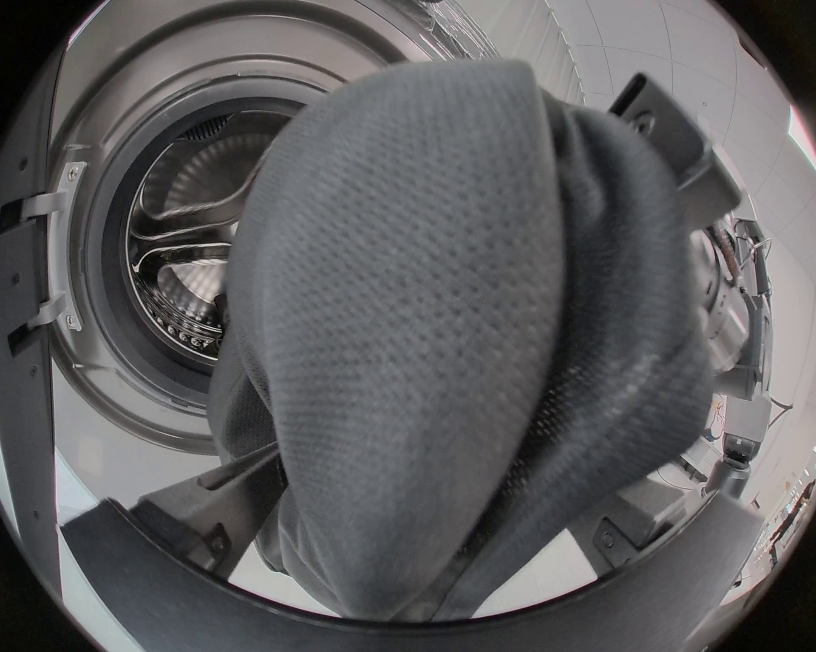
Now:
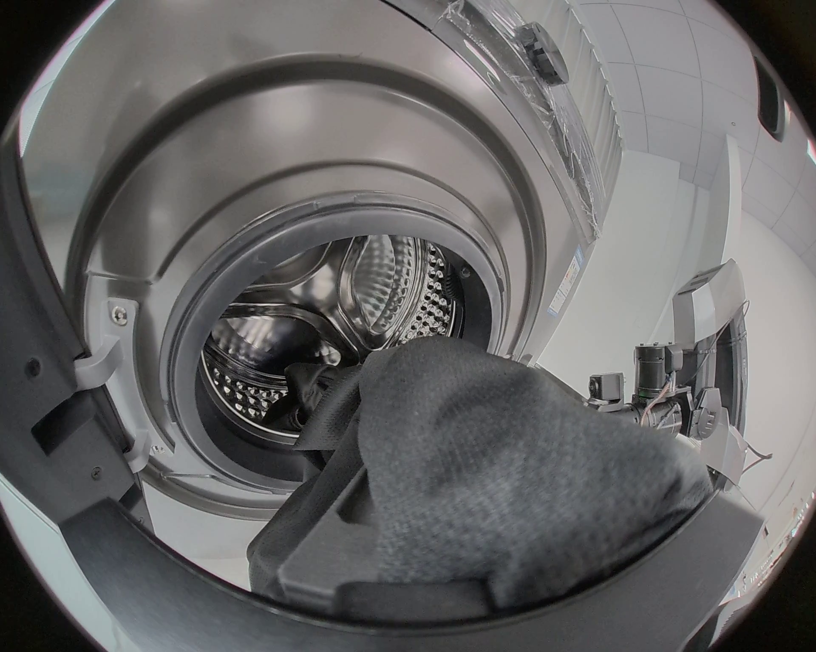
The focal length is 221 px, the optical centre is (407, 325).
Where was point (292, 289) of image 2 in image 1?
[230, 228]
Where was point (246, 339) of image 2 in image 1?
[188, 285]
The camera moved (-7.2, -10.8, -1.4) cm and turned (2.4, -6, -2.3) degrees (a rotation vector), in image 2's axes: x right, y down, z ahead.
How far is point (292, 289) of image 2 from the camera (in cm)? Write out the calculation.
Same point in image 1: (230, 228)
Lens distortion: too large to triangulate
Depth by eye ≈ 37.2 cm
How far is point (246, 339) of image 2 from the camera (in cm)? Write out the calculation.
Same point in image 1: (188, 285)
Lens distortion: too large to triangulate
Depth by eye ≈ 37.4 cm
